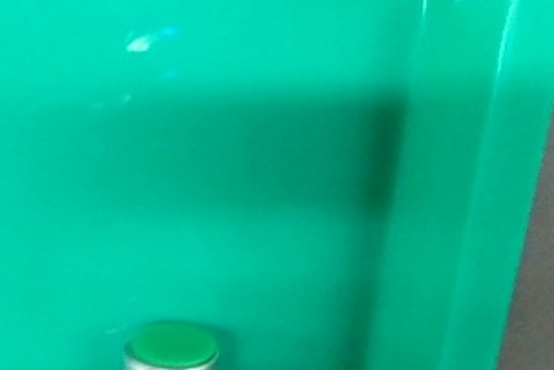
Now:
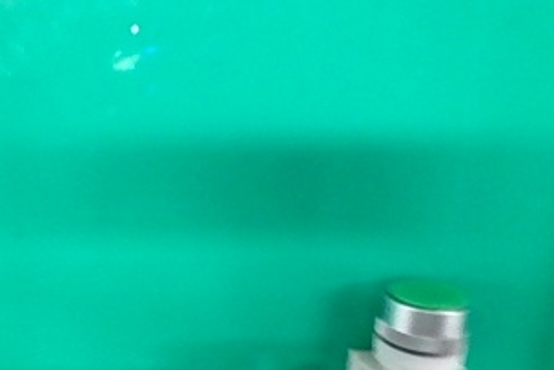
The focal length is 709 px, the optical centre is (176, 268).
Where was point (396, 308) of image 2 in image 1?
[132, 368]
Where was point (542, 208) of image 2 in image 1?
[321, 246]
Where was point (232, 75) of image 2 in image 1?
out of view
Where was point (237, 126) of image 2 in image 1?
out of view
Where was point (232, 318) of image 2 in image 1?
out of view
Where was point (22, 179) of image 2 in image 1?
out of view
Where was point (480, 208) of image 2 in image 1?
[248, 244]
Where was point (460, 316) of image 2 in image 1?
out of view
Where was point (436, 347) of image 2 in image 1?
out of view
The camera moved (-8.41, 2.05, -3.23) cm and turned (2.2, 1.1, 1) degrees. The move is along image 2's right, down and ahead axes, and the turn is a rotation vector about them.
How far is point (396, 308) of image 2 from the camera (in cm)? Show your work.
Match in image 1: (132, 368)
Lens distortion: small
With the camera's turn undone = (132, 368) rotated by (-2.2, -1.1, -1) degrees = (120, 397)
Shift in x = 120 - 396 = -276 px
Pixels from centre = 120 - 176 = -56 px
Depth = (focal length * move right - pixels from centre * move ahead) / shift = (709 * (-8.41) - (-56) * (-3.23)) / (-276) = (-5962.69 - 180.88) / (-276) = -6143.57 / (-276) = 22.3 cm
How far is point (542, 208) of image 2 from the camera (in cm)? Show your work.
Match in image 1: (321, 246)
Lens distortion: small
With the camera's turn undone = (321, 246) rotated by (-2.2, -1.1, -1) degrees = (307, 271)
Shift in x = 307 - 542 = -235 px
Pixels from centre = 307 - 176 = 131 px
Depth = (focal length * move right - pixels from centre * move ahead) / shift = (709 * (-8.41) - 131 * (-3.23)) / (-235) = (-5962.69 - (-423.13)) / (-235) = -5539.56 / (-235) = 23.6 cm
